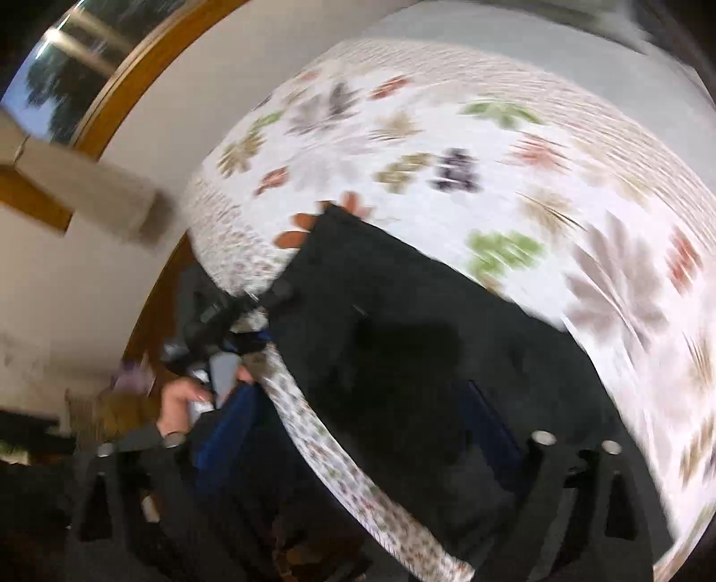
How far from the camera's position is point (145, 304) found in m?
1.284

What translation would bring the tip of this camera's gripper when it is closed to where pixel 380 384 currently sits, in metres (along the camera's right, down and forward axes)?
(0.023, 0.050, 0.160)

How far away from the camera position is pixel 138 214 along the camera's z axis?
2.726ft

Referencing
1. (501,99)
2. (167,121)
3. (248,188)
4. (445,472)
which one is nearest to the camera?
(445,472)

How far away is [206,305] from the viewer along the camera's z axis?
0.855 ft

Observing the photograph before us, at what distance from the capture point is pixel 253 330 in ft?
1.153

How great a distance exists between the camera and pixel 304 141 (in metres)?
0.464

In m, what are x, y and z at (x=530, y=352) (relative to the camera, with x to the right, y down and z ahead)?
(0.171, 0.048, 0.231)

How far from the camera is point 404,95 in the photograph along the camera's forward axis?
0.411 m

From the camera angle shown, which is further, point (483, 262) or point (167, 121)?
point (167, 121)

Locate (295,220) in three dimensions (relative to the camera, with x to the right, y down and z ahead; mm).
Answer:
(-99, -132, 411)

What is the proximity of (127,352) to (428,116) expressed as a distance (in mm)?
2059

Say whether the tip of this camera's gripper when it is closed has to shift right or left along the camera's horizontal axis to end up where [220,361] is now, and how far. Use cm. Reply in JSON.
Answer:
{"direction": "left", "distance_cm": 15.1}

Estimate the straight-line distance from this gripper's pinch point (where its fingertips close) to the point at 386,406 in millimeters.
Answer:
172

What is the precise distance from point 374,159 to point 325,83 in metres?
0.345

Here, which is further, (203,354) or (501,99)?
(501,99)

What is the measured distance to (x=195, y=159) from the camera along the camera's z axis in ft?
3.288

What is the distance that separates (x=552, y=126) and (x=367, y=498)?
62.2 centimetres

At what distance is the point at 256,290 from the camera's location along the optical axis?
0.410m

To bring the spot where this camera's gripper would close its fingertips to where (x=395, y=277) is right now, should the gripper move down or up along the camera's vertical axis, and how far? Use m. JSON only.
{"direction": "up", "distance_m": 0.066}

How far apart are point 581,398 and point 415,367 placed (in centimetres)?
18.6

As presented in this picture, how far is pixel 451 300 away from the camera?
28.0 centimetres

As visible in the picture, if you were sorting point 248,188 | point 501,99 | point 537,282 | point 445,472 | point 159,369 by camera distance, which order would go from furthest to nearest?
point 159,369 → point 248,188 → point 501,99 → point 537,282 → point 445,472

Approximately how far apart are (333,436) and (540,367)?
0.255m

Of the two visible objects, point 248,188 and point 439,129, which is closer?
point 439,129

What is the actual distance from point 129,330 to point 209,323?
5.530ft

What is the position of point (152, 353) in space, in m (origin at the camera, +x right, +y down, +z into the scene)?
(-1.282, 0.305, 1.341)
